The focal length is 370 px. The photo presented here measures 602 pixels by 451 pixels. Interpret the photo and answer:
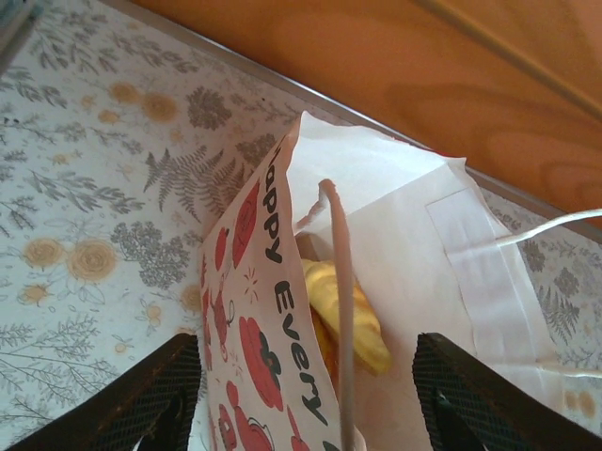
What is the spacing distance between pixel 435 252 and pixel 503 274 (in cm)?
5.4

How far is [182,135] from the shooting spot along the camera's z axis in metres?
0.436

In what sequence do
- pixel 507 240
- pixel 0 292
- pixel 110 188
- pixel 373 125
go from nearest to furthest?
pixel 507 240, pixel 0 292, pixel 110 188, pixel 373 125

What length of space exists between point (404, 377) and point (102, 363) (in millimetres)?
268

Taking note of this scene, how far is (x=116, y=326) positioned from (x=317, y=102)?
0.403 meters

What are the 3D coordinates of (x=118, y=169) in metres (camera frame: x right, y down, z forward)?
(-0.196, -0.059, 0.392)

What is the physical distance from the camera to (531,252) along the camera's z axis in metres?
0.658

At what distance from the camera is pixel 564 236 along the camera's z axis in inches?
28.38

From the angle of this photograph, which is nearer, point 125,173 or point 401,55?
point 125,173

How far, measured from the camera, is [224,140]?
1.510 ft

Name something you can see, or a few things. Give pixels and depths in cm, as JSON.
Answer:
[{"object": "yellow pastry", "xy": [368, 340], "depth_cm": 29.0}]

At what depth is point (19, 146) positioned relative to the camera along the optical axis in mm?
357

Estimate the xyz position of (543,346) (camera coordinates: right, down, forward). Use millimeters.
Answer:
(140, 70, 210)

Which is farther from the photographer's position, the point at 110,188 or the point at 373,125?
the point at 373,125

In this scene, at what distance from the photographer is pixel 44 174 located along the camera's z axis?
35.9 cm

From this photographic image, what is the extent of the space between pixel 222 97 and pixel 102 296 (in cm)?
28.3

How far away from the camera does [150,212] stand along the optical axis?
393 millimetres

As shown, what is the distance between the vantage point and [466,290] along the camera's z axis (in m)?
0.248
